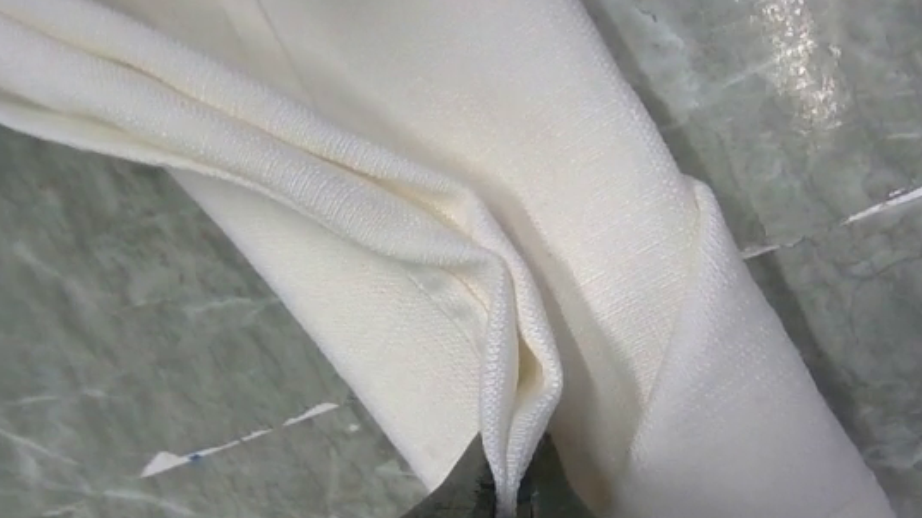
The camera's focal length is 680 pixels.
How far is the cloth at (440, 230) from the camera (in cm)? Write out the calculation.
Real size: about 9.7 cm
Endpoints: (333, 361), (598, 40)
Size in the image = sqrt((598 - 333)^2 + (361 - 40)^2) = 416 px
Depth = focal length * real size / size in the image = 680 * 9.7 / 416 = 15.9 cm
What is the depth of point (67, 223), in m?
0.215
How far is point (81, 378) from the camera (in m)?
0.228
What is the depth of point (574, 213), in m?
0.142
